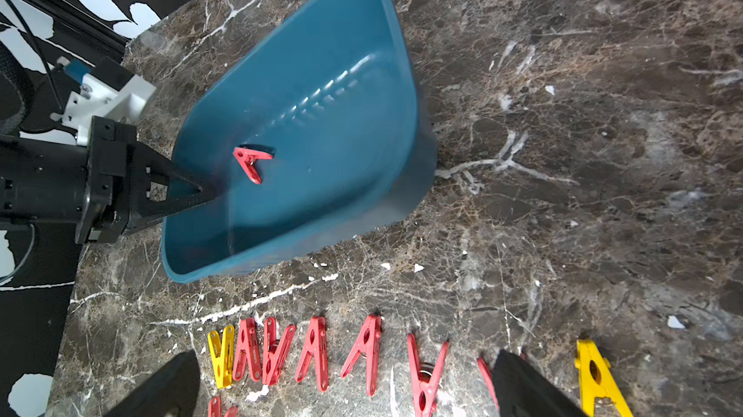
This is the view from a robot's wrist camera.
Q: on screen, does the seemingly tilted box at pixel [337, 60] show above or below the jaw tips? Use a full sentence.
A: The seemingly tilted box at pixel [337, 60] appears above the jaw tips in the 2D image.
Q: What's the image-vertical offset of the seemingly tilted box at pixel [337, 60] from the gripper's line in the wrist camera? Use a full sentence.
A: The TCP, moving up or down in the tool frame to center on the seemingly tilted box at pixel [337, 60], needs to go 7.0 centimeters up.
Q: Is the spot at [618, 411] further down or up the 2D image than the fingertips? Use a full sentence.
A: In the 2D image, the spot at [618, 411] appears further down.
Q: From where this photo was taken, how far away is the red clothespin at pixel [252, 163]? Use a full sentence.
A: The red clothespin at pixel [252, 163] lies at roughly 31.6 centimeters from the camera.
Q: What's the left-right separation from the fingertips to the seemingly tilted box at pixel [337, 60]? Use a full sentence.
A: Compared with the fingertips, the seemingly tilted box at pixel [337, 60] sits off to the side by 0.8 centimeters left.
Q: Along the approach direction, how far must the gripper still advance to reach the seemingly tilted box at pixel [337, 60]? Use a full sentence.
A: The along-axis distance from the fingertips to the seemingly tilted box at pixel [337, 60] works out to 21.3 centimeters.
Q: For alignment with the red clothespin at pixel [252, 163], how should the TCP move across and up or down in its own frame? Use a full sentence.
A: The sideways and vertical offset from the gripper's axis to the red clothespin at pixel [252, 163] is 10.0 centimeters left and 2.6 centimeters down.
